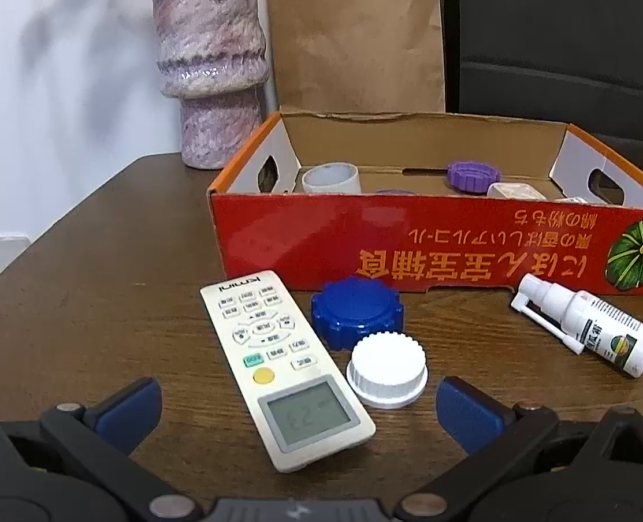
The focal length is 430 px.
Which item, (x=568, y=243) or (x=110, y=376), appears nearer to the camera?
(x=110, y=376)

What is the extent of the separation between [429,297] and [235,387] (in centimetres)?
13.6

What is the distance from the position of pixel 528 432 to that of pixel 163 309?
9.72 inches

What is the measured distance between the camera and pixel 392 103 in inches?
18.56

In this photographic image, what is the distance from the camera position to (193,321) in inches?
10.34

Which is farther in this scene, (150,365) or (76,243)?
(76,243)

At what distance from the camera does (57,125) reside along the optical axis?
2.023ft

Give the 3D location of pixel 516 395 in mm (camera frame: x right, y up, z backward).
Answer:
(102, -69, -199)

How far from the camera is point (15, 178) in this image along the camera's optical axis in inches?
26.79

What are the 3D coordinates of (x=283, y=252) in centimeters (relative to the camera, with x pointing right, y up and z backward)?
(-2.4, 0.6, -26.7)

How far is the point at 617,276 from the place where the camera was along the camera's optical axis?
252 millimetres

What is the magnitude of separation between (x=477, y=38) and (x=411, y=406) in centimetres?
38.3

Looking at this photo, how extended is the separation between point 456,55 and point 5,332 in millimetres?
501

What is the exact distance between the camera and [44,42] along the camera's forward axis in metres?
0.536

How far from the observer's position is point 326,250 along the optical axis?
0.263 m

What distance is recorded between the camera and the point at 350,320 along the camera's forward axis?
0.232 m

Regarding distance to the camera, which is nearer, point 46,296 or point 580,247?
point 580,247

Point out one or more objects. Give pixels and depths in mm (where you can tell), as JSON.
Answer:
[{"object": "white spray bottle", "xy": [591, 331], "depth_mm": 209}, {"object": "white cup", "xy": [331, 178]}, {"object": "purple lid", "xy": [473, 174], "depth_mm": 401}, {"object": "white remote", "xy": [282, 362], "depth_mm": 206}, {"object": "brown paper bag", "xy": [355, 22], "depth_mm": 442}, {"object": "black paper bag", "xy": [557, 16], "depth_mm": 364}]
